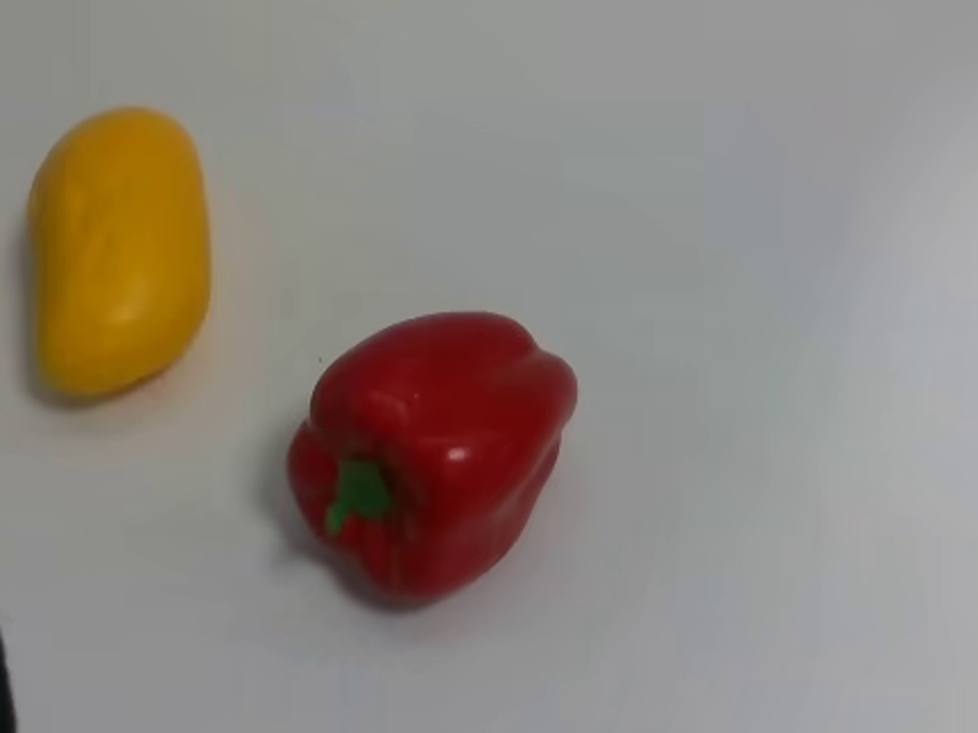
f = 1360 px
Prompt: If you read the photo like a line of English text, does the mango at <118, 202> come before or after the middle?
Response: before

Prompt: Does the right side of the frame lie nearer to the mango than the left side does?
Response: no

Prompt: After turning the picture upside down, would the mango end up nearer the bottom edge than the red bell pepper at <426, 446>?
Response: yes

